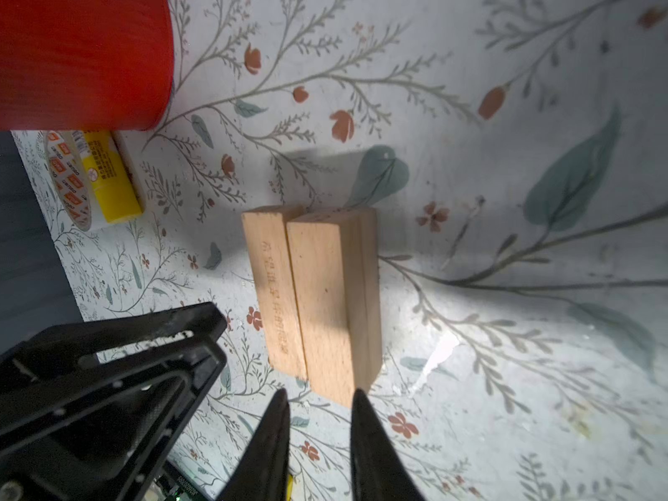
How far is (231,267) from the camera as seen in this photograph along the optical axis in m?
0.18

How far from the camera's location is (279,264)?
0.12m

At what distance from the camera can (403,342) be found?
13.1cm

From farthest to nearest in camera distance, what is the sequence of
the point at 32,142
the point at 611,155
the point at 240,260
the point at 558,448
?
1. the point at 32,142
2. the point at 240,260
3. the point at 558,448
4. the point at 611,155

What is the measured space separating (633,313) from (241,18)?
177 mm

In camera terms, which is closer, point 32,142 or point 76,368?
point 76,368

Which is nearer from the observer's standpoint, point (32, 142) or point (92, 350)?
point (92, 350)

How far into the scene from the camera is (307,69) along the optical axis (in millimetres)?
115

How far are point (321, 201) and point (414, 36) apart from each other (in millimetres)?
68

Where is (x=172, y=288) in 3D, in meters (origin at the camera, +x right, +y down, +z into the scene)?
(-0.142, 0.031, 0.241)

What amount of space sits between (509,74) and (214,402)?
12.00 inches

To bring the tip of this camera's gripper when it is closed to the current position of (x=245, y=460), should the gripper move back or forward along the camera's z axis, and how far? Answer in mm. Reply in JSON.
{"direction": "back", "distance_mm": 30}

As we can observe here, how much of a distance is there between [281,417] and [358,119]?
0.10m

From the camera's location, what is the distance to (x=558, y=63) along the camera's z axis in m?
0.08

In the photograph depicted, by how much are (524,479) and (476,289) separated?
78 mm

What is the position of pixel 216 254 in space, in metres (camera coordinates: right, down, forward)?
(-0.082, 0.003, 0.191)

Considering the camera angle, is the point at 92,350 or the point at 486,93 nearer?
the point at 486,93

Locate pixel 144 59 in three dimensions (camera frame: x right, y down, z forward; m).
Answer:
(-0.102, -0.096, 0.145)

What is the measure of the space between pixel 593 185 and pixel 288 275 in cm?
10.1

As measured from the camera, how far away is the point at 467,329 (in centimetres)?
11.3

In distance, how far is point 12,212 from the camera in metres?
0.43

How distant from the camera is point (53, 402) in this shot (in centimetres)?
8.3

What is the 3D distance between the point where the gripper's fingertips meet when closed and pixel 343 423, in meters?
0.09

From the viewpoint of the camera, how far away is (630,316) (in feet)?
0.28

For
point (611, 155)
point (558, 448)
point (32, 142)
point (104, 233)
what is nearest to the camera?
point (611, 155)

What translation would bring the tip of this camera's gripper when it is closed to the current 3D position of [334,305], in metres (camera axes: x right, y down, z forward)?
(0.006, -0.029, 0.012)

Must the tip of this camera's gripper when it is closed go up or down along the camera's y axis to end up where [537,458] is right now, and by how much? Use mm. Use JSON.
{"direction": "down", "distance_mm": 26}
